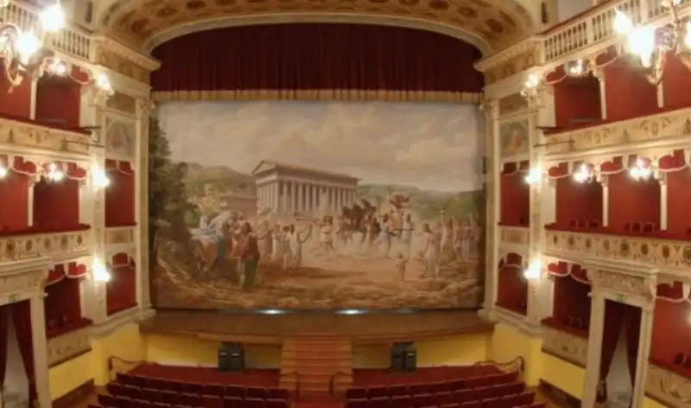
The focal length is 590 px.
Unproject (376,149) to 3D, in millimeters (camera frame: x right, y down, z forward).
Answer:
(930, -1664, 17922)

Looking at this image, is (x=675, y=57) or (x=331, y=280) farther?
(x=331, y=280)

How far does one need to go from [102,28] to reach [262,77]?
4570mm

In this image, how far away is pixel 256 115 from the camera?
1789 cm

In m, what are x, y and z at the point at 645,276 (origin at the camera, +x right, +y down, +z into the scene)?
(5.48, 1.32, 10.78)

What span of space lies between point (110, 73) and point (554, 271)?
12.0 meters

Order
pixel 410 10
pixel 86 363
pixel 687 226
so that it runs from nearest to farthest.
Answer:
pixel 687 226 < pixel 86 363 < pixel 410 10

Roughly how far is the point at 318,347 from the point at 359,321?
2.23m

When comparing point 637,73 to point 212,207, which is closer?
point 637,73

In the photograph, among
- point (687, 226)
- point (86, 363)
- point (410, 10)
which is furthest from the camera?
point (410, 10)

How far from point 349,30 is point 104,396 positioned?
11.9 metres

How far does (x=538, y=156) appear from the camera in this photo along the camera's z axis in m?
14.5

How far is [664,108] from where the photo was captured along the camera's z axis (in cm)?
1061

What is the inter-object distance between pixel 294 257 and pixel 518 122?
24.5 feet

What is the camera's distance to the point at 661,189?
463 inches

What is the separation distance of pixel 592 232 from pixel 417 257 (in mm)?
6081

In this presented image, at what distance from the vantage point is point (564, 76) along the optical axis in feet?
45.2

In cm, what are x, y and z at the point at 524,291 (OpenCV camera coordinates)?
(482, 236, 1590)

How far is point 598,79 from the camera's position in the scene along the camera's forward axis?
544 inches

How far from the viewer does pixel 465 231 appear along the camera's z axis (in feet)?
58.4

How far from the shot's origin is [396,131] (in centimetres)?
1798

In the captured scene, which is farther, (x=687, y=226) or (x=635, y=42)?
(x=687, y=226)

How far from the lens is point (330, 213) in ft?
58.6
